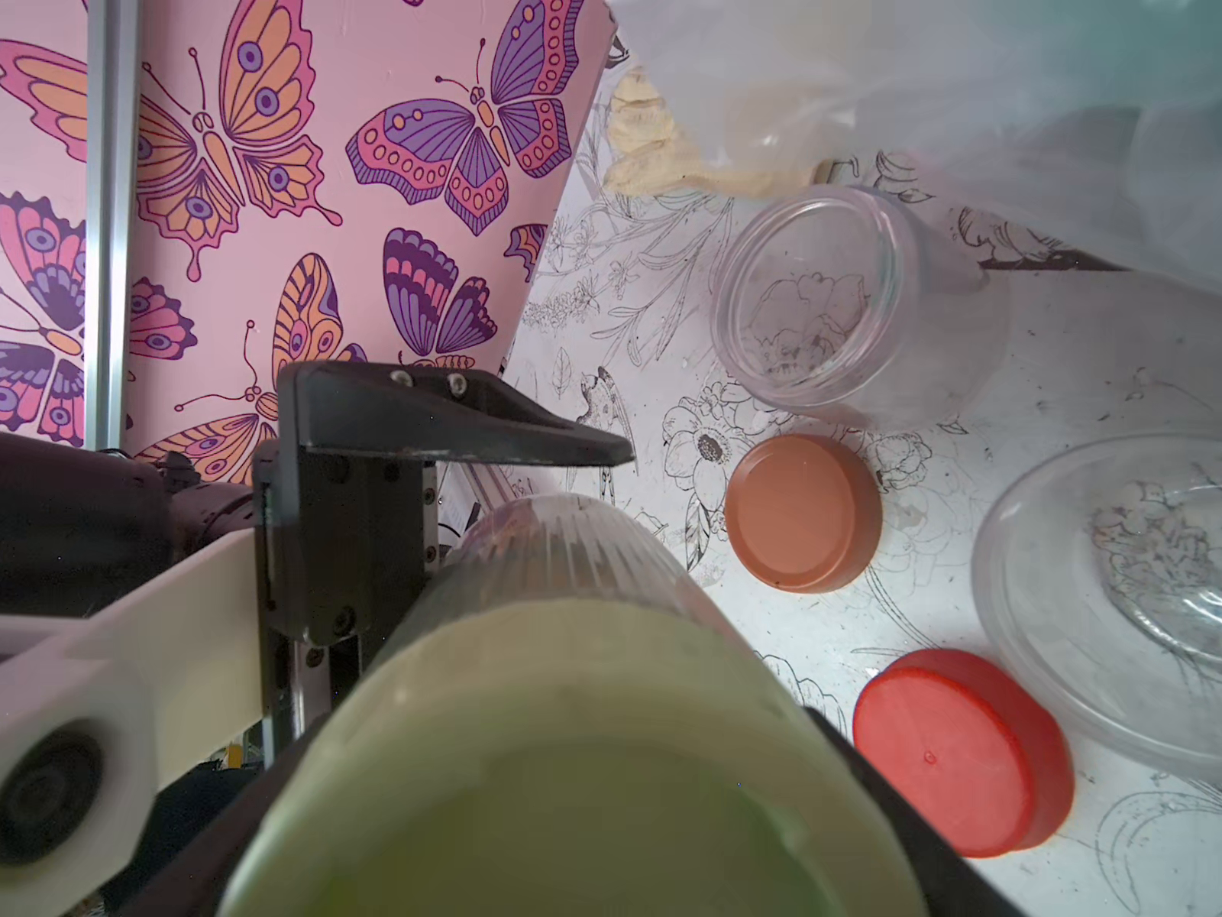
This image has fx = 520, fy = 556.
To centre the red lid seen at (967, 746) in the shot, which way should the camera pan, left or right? Right
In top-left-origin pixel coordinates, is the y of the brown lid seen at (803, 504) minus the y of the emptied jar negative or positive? Positive
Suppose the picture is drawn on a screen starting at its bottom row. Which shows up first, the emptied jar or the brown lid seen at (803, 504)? The brown lid
